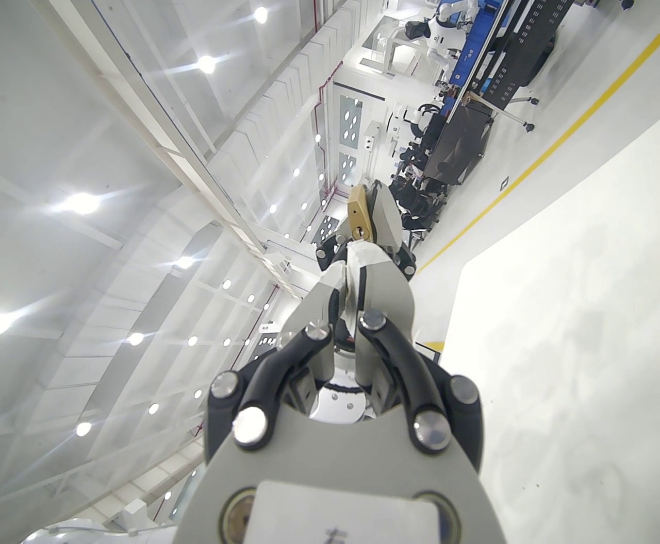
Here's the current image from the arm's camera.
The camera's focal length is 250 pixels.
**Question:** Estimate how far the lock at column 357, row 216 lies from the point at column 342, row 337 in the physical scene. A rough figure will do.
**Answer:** 108 millimetres

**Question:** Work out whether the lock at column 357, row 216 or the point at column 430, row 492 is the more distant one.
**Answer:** the lock at column 357, row 216

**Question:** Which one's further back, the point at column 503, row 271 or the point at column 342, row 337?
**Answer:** the point at column 503, row 271

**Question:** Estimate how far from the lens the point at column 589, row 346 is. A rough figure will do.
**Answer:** 256 millimetres

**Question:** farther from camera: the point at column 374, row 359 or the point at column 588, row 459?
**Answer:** the point at column 588, row 459

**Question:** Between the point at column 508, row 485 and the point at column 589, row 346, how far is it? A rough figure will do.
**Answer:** 195 millimetres

